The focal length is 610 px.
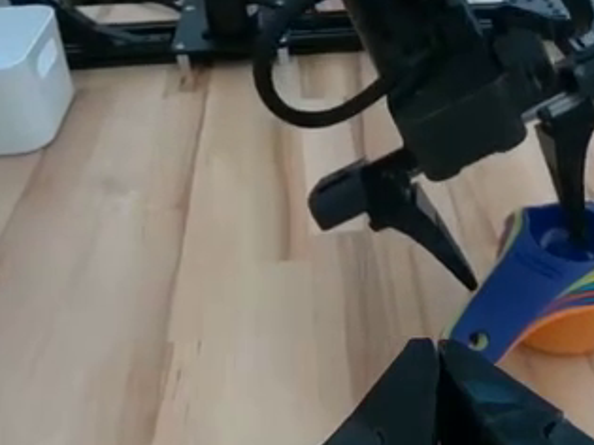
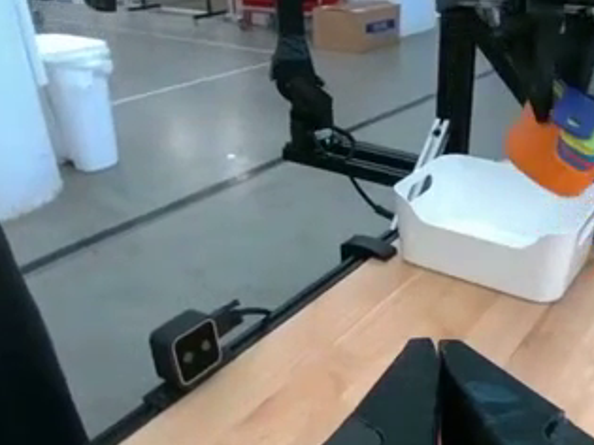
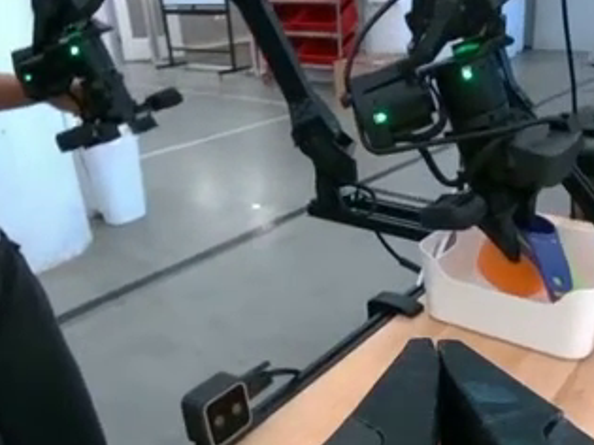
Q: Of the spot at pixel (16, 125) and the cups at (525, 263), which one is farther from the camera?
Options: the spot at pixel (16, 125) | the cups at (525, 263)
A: the spot at pixel (16, 125)
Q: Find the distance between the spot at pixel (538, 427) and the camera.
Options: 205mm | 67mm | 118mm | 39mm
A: 67mm
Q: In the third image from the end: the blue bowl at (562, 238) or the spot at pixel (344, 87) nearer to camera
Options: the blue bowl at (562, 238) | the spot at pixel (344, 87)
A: the blue bowl at (562, 238)
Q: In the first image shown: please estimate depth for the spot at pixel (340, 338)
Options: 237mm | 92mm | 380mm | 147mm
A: 380mm
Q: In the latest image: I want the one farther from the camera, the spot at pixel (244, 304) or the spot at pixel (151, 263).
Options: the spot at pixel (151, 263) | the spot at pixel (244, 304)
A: the spot at pixel (151, 263)
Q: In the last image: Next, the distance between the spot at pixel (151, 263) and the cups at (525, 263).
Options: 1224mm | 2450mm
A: 2450mm
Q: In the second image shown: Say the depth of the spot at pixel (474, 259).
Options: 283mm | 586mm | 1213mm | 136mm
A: 586mm
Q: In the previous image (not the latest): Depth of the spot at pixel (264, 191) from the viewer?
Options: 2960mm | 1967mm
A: 2960mm
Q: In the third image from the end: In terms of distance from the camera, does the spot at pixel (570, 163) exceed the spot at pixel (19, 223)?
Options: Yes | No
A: No
